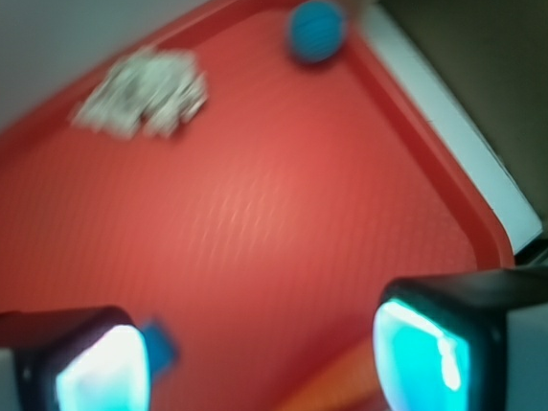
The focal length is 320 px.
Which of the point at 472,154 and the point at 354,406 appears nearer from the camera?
the point at 354,406

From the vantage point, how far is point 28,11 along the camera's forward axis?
0.574 ft

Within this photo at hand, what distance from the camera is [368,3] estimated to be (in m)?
0.21

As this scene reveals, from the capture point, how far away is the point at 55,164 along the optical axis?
0.737ft

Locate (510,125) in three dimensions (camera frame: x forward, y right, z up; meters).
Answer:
(0.216, 0.167, 0.057)

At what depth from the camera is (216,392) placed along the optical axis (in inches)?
7.87

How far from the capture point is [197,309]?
0.686 feet

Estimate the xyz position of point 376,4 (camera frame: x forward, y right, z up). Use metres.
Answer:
(0.257, 0.086, 0.167)

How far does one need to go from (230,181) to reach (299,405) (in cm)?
15.4

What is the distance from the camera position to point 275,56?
0.24 metres

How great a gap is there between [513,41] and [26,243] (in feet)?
1.16

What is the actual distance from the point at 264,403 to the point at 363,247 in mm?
123

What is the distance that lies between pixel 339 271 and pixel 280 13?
20.5 cm

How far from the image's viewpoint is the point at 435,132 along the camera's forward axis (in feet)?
0.72

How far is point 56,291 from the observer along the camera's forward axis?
0.21 meters

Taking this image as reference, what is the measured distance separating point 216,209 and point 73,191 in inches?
4.21

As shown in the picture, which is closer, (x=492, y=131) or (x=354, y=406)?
(x=354, y=406)

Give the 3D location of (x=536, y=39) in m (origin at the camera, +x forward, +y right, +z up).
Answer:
(0.170, 0.153, 0.097)

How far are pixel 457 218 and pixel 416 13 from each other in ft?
0.51

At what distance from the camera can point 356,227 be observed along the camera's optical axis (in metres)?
0.22
